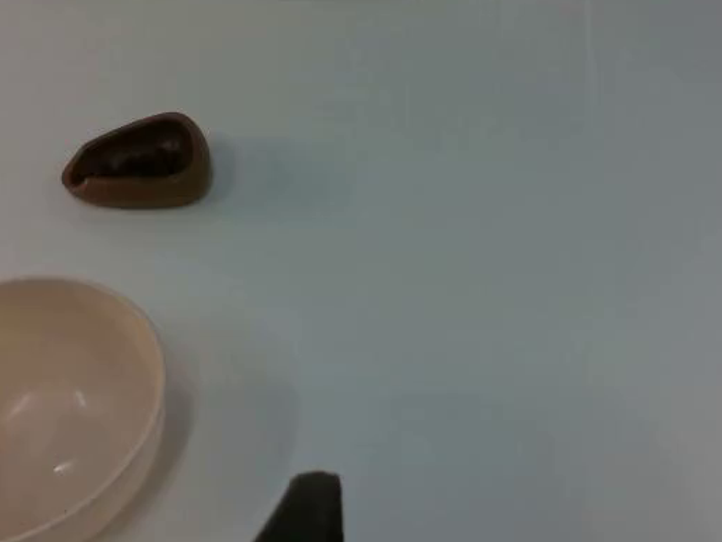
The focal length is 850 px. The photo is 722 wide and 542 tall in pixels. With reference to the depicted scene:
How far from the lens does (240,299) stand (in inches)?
20.14

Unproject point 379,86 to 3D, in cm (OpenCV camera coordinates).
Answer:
(1.4, -13.9, 64.8)

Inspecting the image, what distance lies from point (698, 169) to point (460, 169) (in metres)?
0.156

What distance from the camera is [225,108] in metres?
0.637

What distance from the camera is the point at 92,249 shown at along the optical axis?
1.793 ft

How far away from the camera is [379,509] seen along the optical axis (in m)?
0.415

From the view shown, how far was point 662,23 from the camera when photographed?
0.684 meters

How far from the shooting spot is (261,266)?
1.736ft

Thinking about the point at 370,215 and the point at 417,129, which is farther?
the point at 417,129

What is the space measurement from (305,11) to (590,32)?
23.1cm

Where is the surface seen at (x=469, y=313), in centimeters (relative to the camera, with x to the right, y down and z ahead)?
(6.3, 2.5, 49.5)

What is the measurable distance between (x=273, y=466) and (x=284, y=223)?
0.176 meters

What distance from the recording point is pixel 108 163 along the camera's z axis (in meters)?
0.571

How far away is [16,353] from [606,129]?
0.406m

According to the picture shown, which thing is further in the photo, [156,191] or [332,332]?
[156,191]

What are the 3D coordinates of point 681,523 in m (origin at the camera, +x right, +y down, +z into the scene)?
(0.152, 0.119, 0.402)

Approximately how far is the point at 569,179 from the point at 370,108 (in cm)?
15.6

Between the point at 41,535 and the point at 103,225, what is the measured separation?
25.1 centimetres

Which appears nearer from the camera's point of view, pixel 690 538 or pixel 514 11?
pixel 690 538

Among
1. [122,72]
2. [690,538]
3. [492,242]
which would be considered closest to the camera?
[690,538]

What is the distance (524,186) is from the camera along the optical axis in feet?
1.855

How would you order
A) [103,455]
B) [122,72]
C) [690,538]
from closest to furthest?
[690,538], [103,455], [122,72]

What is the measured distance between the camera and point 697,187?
0.556 metres
